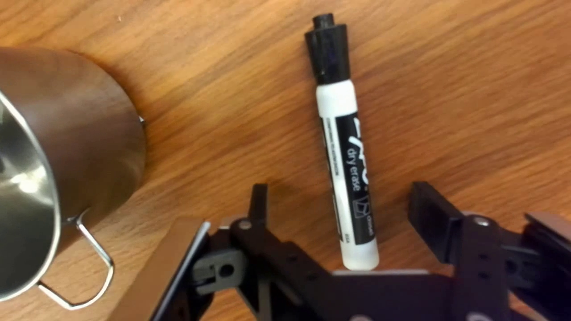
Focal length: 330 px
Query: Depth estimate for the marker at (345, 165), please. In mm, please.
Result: approx. 151 millimetres
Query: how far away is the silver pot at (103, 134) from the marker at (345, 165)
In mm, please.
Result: approx. 105 millimetres
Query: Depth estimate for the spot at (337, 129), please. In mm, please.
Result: approx. 147 millimetres
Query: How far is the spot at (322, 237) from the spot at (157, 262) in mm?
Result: approx. 100 millimetres
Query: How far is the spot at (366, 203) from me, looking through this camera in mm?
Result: approx. 157 millimetres
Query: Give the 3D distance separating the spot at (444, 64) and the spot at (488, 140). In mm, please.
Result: approx. 42 millimetres
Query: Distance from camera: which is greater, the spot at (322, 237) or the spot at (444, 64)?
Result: the spot at (322, 237)
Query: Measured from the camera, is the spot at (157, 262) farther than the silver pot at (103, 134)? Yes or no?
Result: no
